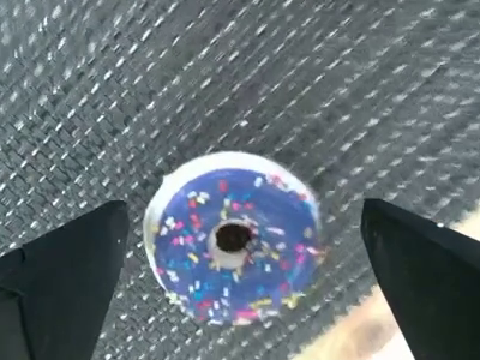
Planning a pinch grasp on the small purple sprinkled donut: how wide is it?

4.8 centimeters

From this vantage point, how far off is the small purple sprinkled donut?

10.7 centimeters

